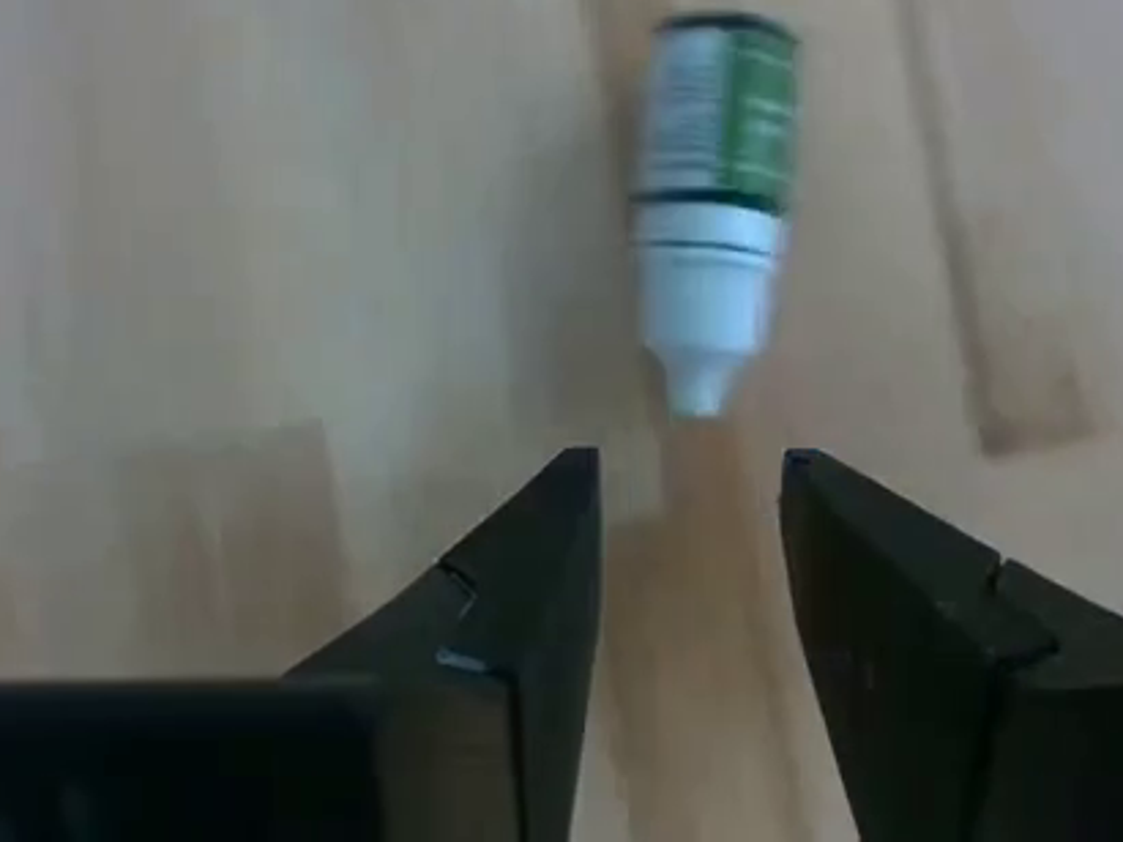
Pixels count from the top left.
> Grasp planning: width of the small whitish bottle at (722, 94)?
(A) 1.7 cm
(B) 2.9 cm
A
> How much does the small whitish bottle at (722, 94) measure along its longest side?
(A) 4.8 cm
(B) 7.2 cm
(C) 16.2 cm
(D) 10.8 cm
A
